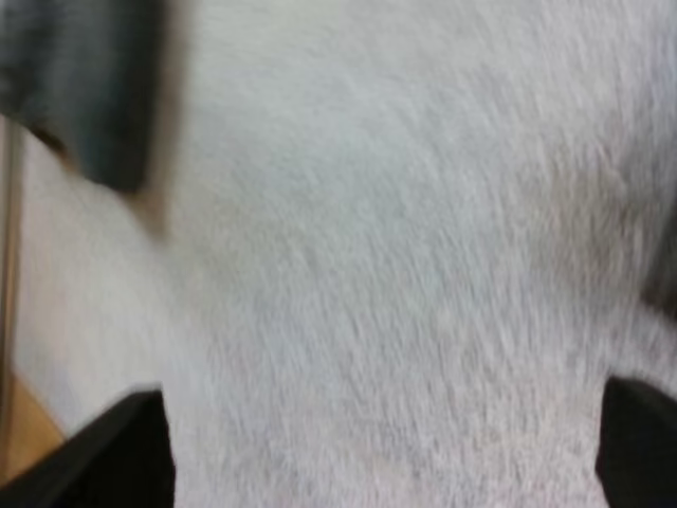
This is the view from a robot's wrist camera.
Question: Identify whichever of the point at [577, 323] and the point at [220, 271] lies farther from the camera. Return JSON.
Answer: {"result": "point at [220, 271]"}

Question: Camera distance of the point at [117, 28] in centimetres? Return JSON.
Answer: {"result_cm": 31.5}

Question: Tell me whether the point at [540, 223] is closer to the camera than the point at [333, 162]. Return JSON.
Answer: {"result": true}

